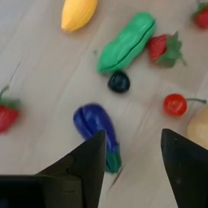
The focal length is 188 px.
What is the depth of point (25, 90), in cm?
21.4
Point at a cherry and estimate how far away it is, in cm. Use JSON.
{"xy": [174, 104], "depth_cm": 19.3}
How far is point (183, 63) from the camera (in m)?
0.223
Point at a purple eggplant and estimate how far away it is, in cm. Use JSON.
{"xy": [95, 122], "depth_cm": 18.0}
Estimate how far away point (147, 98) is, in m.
0.214
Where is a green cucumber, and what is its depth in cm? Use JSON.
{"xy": [126, 42], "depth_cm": 20.0}
